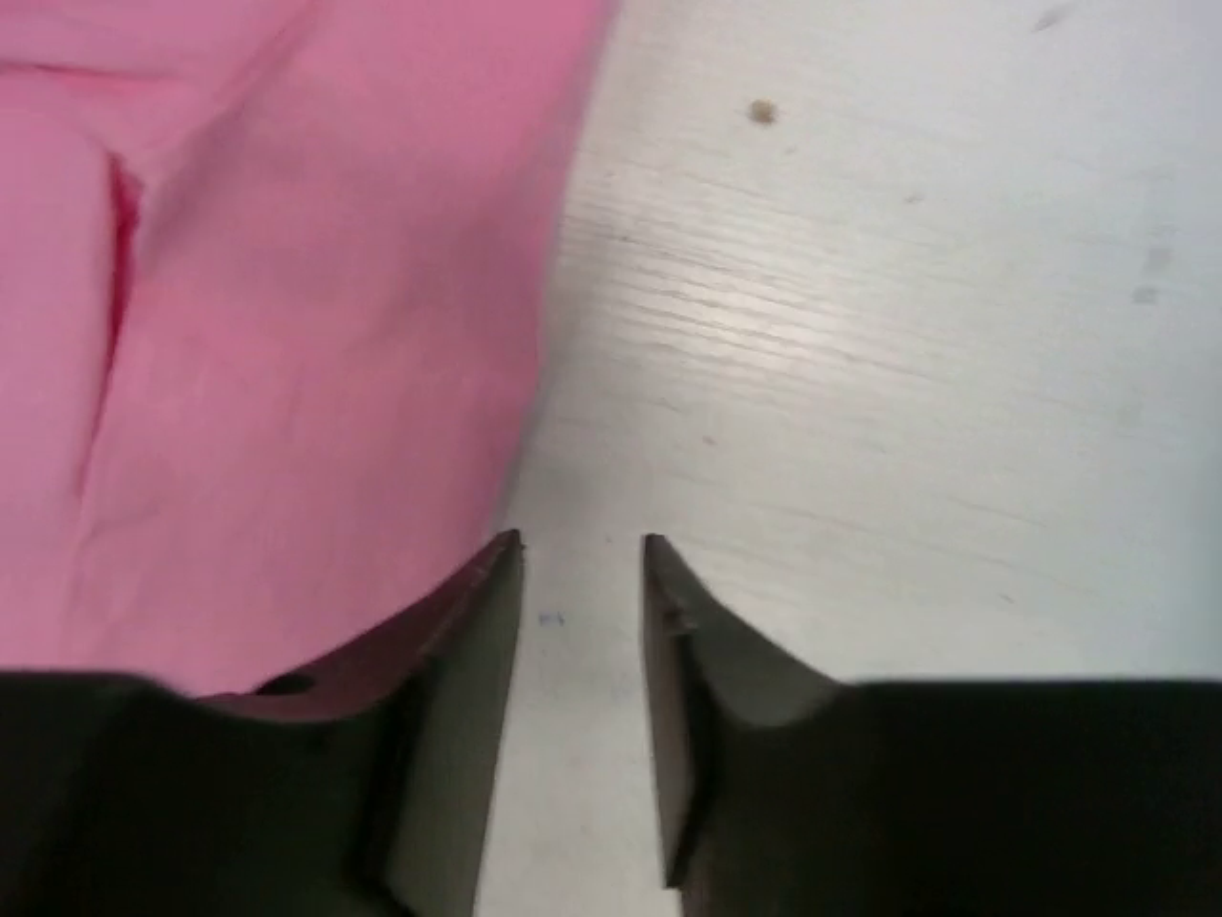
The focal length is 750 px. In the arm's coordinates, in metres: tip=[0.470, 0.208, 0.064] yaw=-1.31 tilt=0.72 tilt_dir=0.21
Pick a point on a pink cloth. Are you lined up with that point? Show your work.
Pink cloth: at (277, 209)
Where the gripper would land if lowered vertically: (580, 499)
Gap right in the image ≈ -0.073 m
Gap up in the image ≈ 0.073 m
Image right, in the arm's axes = (cos(yaw), sin(yaw)) = (cos(-1.31), sin(-1.31)) = (0.258, -0.966)
Image up, in the arm's axes = (-sin(yaw), cos(yaw)) = (0.966, 0.258)
Move = gap right * image right + gap up * image up = -0.073 * (0.258, -0.966) + 0.073 * (0.966, 0.258) = (0.052, 0.089) m
Target = tip + move = (0.470, 0.208) + (0.052, 0.089) = (0.522, 0.297) m
Distance to move = sqrt(0.052^2 + 0.089^2) = 0.103 m
Lined up (within 0.02 m)? 0.103 >= 0.02, so no
